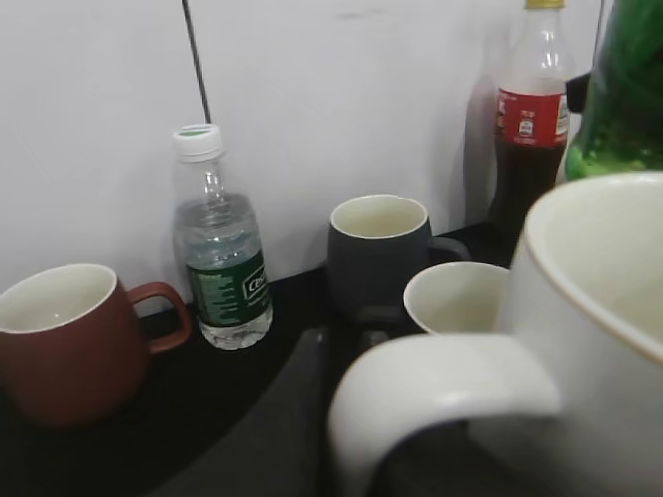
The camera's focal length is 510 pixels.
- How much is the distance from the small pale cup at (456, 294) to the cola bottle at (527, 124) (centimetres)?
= 19.7
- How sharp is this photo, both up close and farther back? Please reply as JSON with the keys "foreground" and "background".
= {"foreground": "blurry", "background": "somewhat soft but recognizable"}
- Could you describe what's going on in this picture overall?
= Several mugs and drink bottles stand on a dark surface in front of a pale wall. A white mug looms very close to the camera on the right, with other mugs and the bottles spread out behind it.
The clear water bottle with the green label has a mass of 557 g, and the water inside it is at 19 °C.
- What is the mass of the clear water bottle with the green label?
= The clear water bottle has a mass of 557 g.
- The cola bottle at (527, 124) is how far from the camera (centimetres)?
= 44.6
